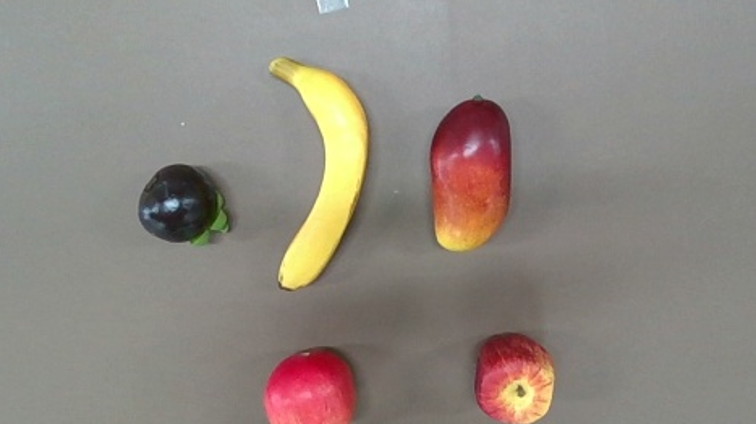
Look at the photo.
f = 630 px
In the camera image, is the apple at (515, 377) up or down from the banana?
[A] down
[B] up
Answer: A
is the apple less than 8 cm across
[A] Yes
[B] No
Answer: A
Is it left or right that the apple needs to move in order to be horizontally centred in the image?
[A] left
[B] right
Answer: A
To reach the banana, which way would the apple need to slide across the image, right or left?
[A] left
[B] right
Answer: A
